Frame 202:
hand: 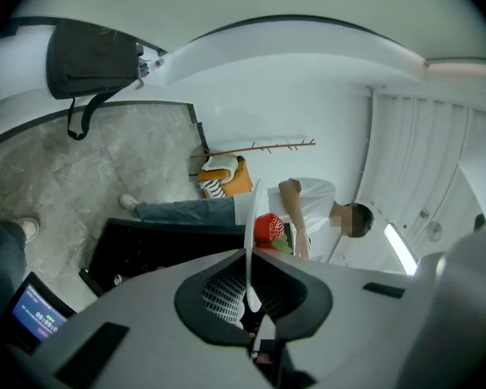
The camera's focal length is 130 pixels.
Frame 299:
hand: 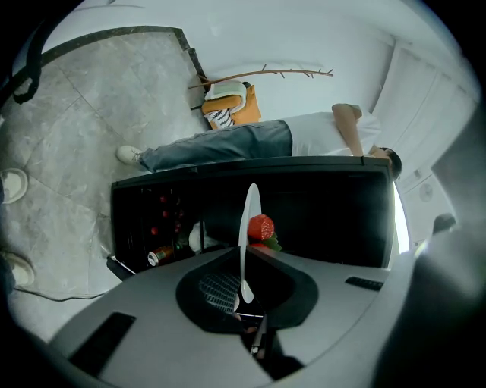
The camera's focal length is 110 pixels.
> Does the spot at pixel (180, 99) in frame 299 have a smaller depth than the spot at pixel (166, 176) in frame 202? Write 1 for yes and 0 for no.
1
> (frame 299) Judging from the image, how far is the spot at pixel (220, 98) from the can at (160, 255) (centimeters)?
Approx. 123.5 centimeters.
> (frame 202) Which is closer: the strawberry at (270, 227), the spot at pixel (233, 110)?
The strawberry at (270, 227).
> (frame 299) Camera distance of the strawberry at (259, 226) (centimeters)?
Approx. 12.1 centimeters.
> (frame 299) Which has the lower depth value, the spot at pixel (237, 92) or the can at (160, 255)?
The can at (160, 255).
